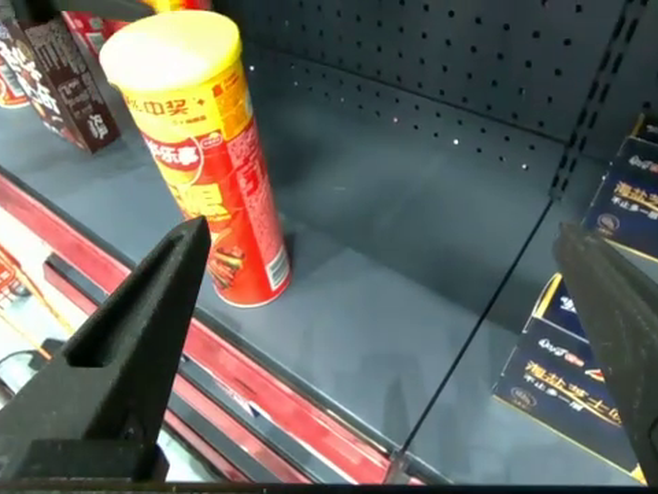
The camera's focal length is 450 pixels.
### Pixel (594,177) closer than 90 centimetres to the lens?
Yep

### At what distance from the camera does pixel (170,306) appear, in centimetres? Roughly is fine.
It's roughly 10 centimetres from the lens.

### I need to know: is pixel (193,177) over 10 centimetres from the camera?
Yep

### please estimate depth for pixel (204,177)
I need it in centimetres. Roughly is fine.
Maybe 27 centimetres.

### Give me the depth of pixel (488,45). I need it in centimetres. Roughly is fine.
About 39 centimetres.

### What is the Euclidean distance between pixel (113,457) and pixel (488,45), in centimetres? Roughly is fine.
Roughly 43 centimetres in a straight line.

